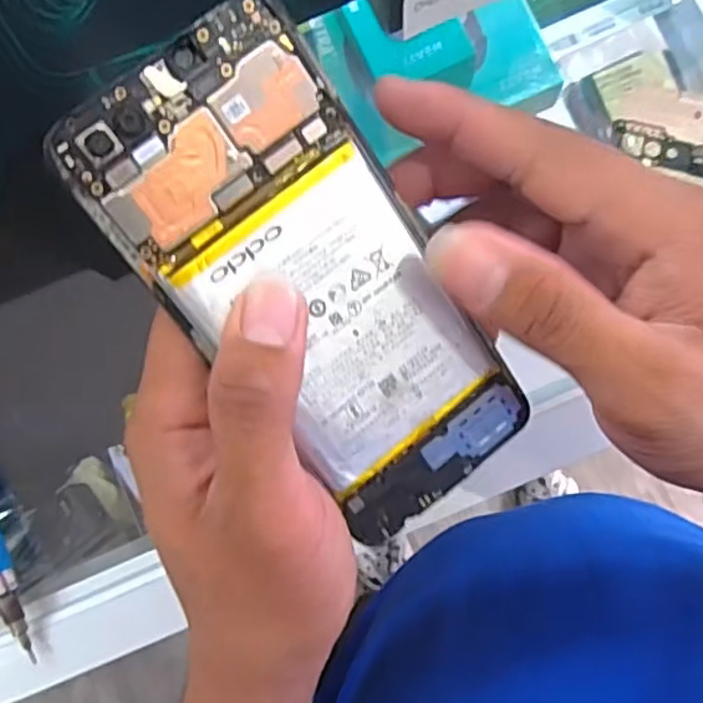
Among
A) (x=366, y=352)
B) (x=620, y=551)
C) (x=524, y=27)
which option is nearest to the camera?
(x=366, y=352)

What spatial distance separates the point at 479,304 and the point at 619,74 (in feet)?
1.517

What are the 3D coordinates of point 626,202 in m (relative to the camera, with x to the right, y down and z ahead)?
(0.073, -0.039, 0.191)

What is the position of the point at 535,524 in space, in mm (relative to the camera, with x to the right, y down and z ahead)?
(94, 88, 361)

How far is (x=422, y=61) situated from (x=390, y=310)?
37.4 cm

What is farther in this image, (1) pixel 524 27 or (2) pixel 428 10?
(1) pixel 524 27

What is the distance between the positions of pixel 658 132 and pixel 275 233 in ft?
0.726

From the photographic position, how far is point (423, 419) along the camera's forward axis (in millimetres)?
220

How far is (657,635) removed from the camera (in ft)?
0.786

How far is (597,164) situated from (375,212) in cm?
6.1

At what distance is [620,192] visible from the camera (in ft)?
0.629

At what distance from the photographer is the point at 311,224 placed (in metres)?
0.198

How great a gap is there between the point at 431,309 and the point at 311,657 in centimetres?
11.0

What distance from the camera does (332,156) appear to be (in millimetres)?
196

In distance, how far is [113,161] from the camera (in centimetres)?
18.0

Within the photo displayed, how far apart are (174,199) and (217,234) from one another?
1.4 cm

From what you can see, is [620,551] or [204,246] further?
[620,551]

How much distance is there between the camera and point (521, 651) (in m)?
0.251

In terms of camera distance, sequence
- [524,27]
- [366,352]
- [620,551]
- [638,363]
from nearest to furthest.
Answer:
1. [638,363]
2. [366,352]
3. [620,551]
4. [524,27]

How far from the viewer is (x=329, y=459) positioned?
21.1 cm

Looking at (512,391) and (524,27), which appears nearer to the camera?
(512,391)

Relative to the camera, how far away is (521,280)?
0.186 metres

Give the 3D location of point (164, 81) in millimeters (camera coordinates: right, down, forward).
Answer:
(-47, -68, 181)
